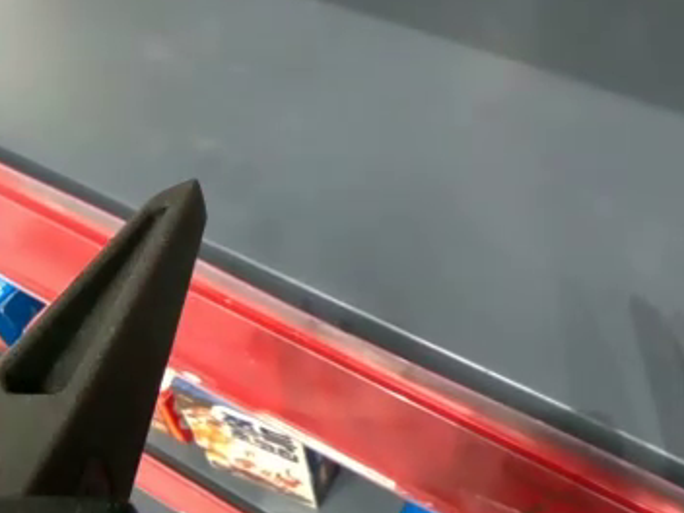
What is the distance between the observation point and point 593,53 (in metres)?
0.224

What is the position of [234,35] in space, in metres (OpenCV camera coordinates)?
(-0.039, -0.082, 0.235)

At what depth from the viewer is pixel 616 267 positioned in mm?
173

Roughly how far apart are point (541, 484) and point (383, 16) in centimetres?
17.4

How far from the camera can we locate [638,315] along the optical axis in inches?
6.45

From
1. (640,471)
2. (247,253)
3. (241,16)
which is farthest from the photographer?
(241,16)

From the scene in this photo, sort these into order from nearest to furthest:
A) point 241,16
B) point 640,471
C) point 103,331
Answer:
point 103,331, point 640,471, point 241,16

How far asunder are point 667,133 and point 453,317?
103 mm

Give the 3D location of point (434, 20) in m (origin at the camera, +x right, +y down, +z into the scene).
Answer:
(0.036, -0.091, 0.237)

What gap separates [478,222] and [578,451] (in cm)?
7.0

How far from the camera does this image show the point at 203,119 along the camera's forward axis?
213 millimetres

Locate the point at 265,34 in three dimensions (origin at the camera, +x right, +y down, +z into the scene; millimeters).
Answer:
(-28, -83, 235)

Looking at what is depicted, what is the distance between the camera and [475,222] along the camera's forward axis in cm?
18.4

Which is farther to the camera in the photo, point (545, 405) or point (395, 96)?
point (395, 96)

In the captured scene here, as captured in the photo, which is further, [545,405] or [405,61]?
[405,61]

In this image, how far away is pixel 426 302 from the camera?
171 millimetres

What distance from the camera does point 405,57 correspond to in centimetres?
22.6

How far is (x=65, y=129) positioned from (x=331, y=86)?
0.087 metres

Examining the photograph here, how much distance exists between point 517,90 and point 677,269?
83 millimetres

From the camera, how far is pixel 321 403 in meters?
0.177

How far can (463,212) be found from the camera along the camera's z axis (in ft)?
0.614

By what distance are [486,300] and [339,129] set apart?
3.04 inches

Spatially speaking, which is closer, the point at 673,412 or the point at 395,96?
the point at 673,412
